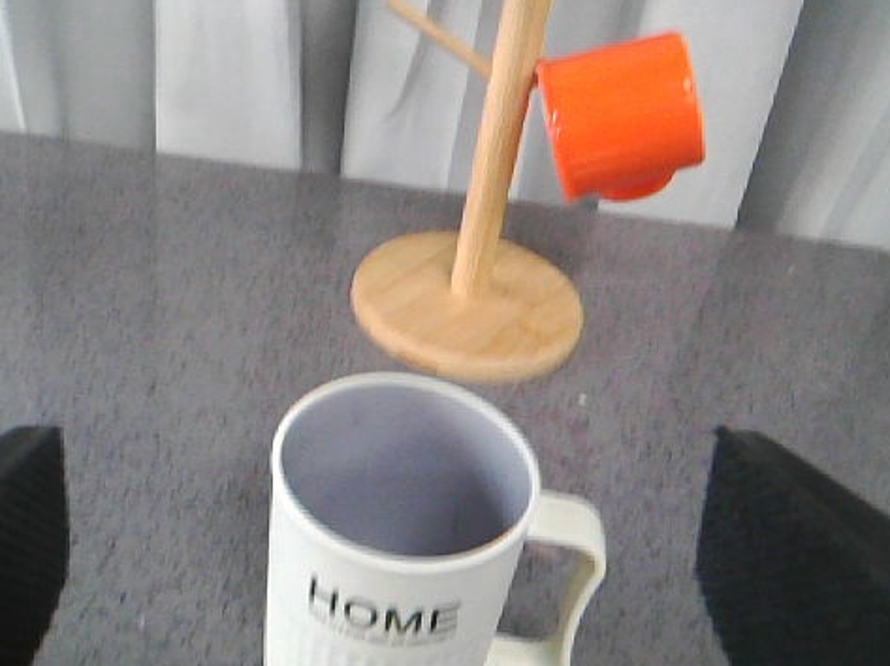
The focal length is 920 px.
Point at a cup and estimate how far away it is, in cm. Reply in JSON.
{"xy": [411, 499], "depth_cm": 34.3}
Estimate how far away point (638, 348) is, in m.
0.521
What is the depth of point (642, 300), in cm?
56.3
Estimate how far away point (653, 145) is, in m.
0.440
